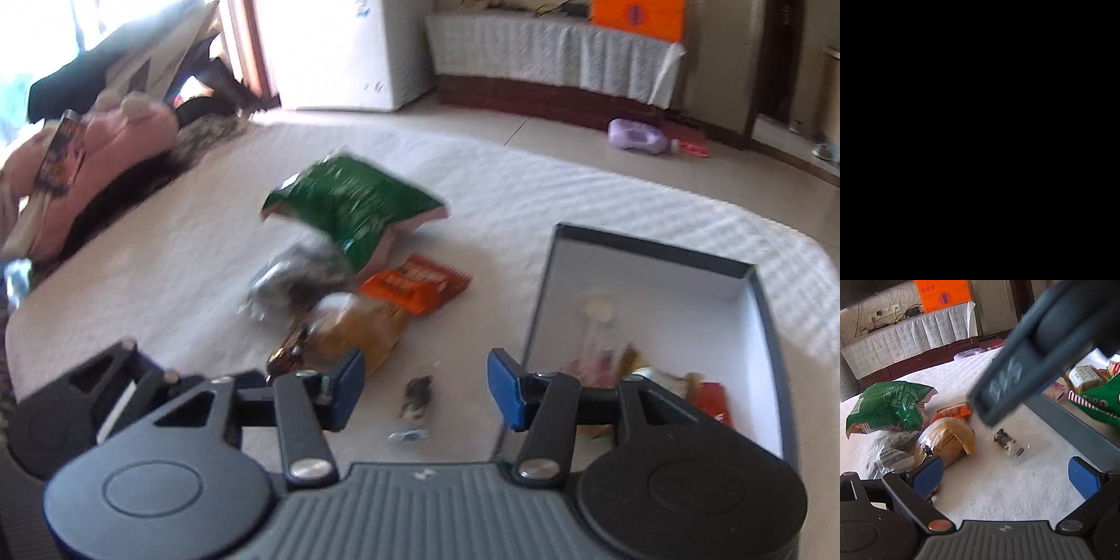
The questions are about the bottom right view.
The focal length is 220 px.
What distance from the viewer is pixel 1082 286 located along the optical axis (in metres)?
0.051

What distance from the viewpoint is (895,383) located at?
0.303 metres

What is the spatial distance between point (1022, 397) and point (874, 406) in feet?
0.817

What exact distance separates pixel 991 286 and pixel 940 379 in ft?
6.425

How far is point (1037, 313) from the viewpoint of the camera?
2.49 inches

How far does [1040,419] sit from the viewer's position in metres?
0.261

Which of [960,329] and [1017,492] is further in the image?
[960,329]

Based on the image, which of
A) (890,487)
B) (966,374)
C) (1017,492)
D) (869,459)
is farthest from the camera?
(966,374)

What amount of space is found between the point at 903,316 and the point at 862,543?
7.520 ft

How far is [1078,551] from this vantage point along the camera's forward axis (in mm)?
46

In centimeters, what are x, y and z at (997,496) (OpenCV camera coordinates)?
(1.4, 6.8, 18.8)

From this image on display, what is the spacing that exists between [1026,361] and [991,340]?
2.148m

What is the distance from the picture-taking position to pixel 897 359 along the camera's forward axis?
1.791 metres

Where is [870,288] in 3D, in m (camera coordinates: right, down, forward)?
(-1.117, -1.239, 1.688)

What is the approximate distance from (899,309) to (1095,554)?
2.344m

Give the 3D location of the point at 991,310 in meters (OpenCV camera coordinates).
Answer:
(0.092, -1.121, 2.076)

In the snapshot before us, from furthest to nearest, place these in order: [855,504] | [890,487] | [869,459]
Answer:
[869,459] > [890,487] > [855,504]

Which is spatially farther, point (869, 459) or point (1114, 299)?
point (869, 459)

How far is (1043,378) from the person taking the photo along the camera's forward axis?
7.6 cm

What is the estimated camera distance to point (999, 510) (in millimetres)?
177

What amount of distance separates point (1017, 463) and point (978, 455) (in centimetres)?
4.6

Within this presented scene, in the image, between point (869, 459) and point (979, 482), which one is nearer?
point (979, 482)

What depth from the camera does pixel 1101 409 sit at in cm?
16.1
